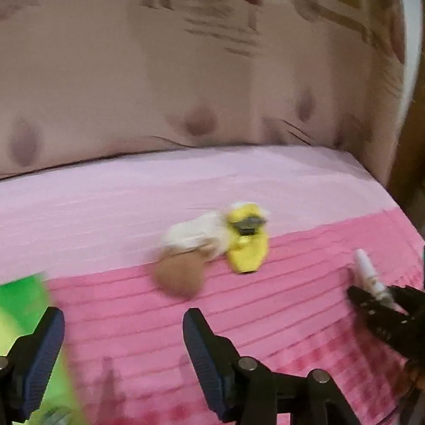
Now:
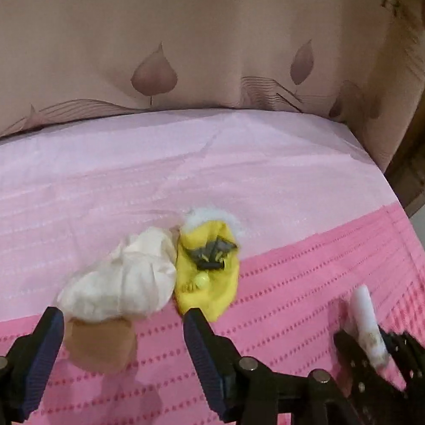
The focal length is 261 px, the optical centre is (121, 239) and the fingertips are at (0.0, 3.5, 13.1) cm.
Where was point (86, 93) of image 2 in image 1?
[152, 131]
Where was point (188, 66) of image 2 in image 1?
[221, 113]
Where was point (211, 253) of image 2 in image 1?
[248, 224]
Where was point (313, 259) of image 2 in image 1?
[324, 240]
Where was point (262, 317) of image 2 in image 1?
[286, 273]
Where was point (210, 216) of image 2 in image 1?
[245, 203]
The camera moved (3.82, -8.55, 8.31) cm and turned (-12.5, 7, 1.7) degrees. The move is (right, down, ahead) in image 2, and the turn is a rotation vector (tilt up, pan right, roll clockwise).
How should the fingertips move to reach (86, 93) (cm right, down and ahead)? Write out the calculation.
Match in image 1: (152, 131)
Lens distortion: too large to triangulate
Estimated depth ≈ 25.4 cm
Right of the camera ≈ -3.9 cm
Down from the camera ≈ -16.1 cm
Offset = (right, down, depth) − fingertips = (-3.9, -16.1, 25.4) − (0.0, 3.5, 13.1) = (-3.9, -19.6, 12.3) cm
Is that point where the fingertips would close? no
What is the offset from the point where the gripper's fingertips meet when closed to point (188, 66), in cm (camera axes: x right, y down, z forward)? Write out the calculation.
Match in image 1: (221, 113)
Lens distortion: too large to triangulate
Estimated depth ≈ 24.3 cm
Right of the camera ≈ 7.6 cm
Down from the camera ≈ -19.7 cm
Offset = (right, down, depth) − fingertips = (7.6, -19.7, 24.3) − (0.0, 3.5, 13.1) = (7.6, -23.2, 11.2) cm
Is that point where the fingertips would close? no
